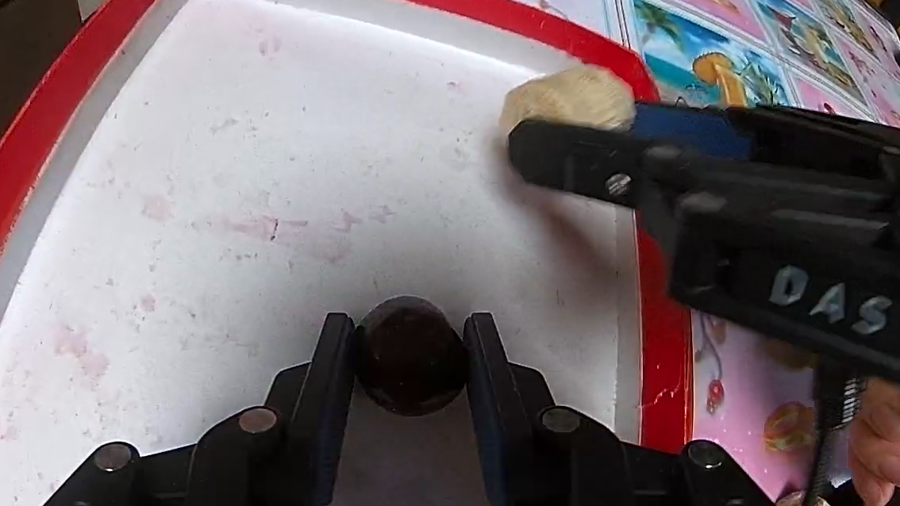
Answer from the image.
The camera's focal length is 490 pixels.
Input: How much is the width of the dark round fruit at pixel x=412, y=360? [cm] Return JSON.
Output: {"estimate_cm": 2.6}
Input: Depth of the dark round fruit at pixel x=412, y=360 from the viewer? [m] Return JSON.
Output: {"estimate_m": 0.107}
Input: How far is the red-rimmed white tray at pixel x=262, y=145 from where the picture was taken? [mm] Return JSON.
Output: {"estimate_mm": 157}
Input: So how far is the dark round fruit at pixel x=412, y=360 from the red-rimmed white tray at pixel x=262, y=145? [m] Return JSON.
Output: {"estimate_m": 0.089}
